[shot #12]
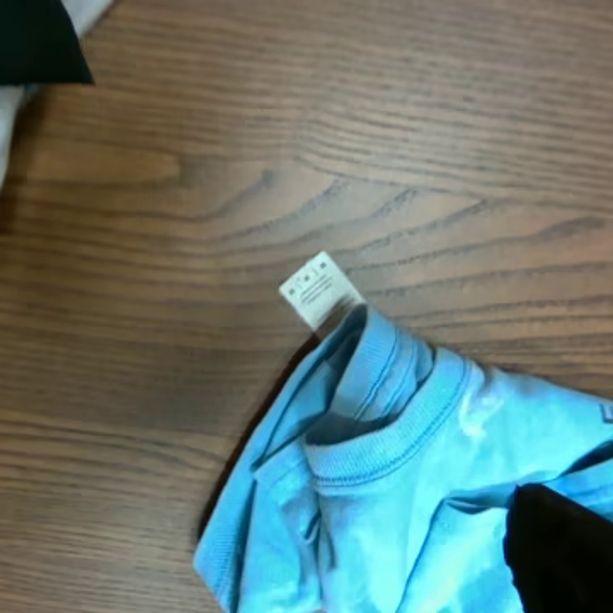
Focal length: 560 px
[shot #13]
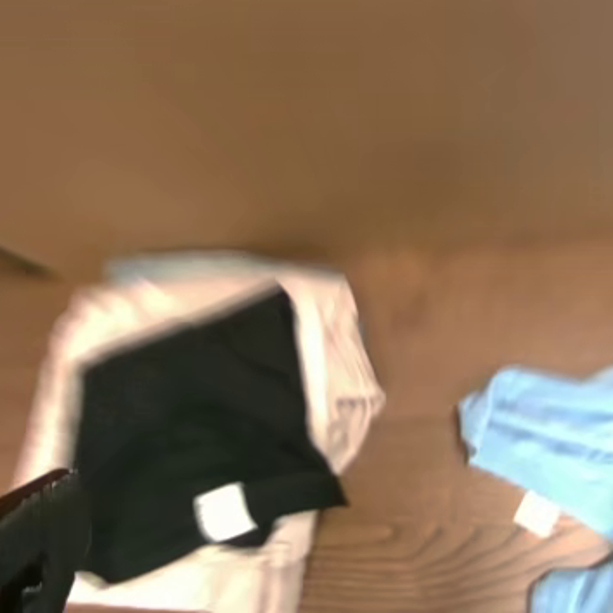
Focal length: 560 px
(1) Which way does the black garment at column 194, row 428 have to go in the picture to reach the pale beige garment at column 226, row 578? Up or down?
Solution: down
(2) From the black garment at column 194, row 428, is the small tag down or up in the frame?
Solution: down
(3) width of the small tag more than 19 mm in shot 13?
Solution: Yes
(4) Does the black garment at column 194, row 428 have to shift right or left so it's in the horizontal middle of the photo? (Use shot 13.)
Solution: right
